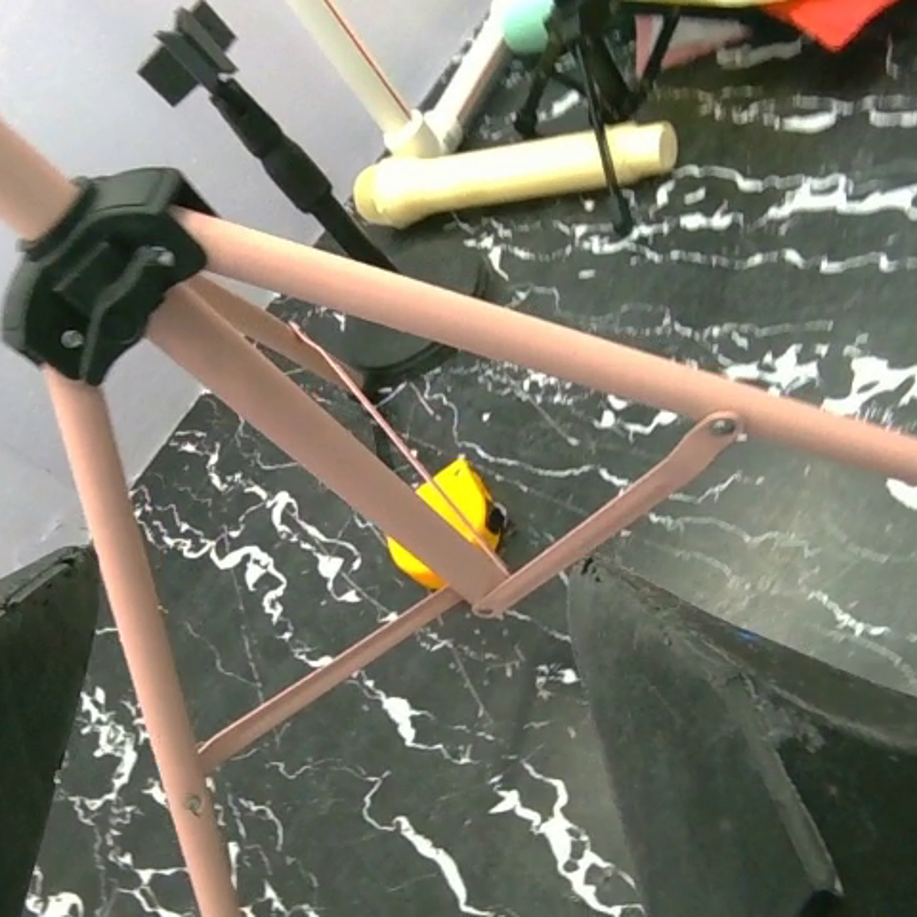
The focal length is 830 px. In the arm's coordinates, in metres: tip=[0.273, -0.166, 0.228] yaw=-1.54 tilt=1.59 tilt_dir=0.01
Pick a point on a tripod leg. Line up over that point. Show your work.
Tripod leg: pixel (81, 402)
Going straight down, the gripper lands at: (710, 849)
Gap right in the image ≈ -0.068 m
Gap up in the image ≈ 0.068 m
Image right, in the arm's axes = (cos(yaw), sin(yaw)) = (cos(-1.54), sin(-1.54)) = (0.031, -1.000)
Image up, in the arm's axes = (-sin(yaw), cos(yaw)) = (1.000, 0.031)
Move = gap right * image right + gap up * image up = -0.068 * (0.031, -1.000) + 0.068 * (1.000, 0.031) = (0.066, 0.070) m
New position = tip + move = (0.273, -0.166) + (0.066, 0.070) = (0.339, -0.096) m
Distance to move = sqrt(0.066^2 + 0.070^2) = 0.096 m
Lined up already (within 0.02 m)? 0.096 >= 0.02, so no
